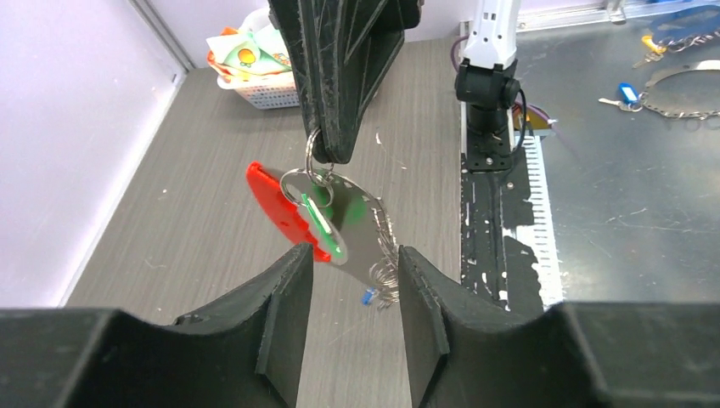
Query: What depth does the camera see pixel (685, 228) at, in centimeters? Return JSON.
Result: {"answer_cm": 48.3}
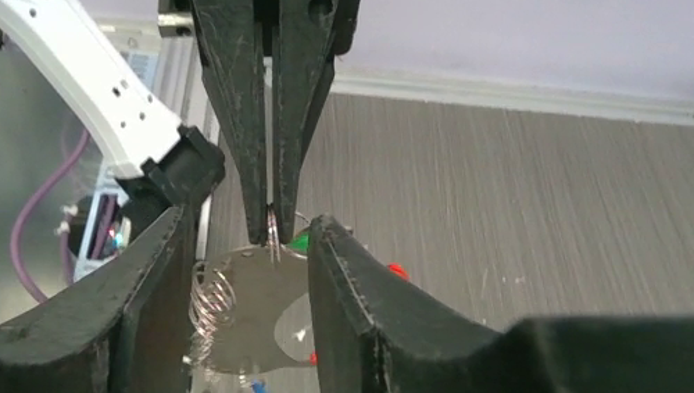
Query: What depth does the camera see pixel (568, 184) at, in centimeters? Return JSON.
Result: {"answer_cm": 76.0}
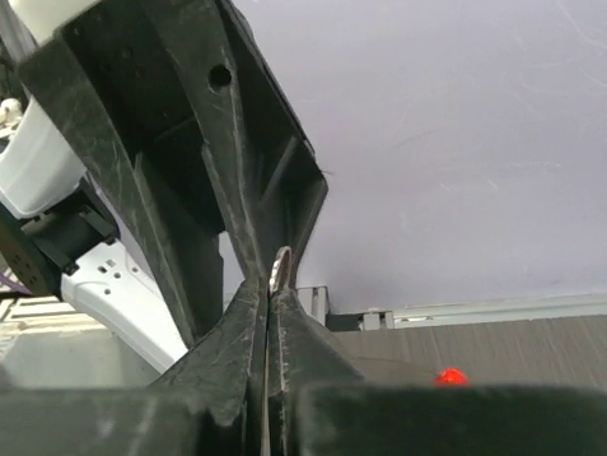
Query: What depth does the camera see pixel (237, 24) at, in centimeters? Return JSON.
Result: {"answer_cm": 18.9}
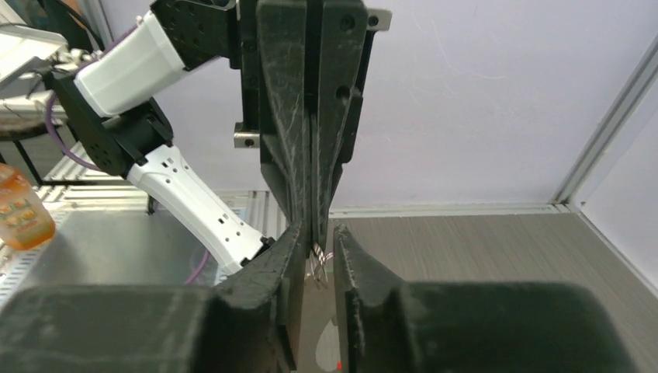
Query: What depth does the camera see pixel (57, 255) at, in centimeters? Return JSON.
Result: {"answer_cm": 63.3}
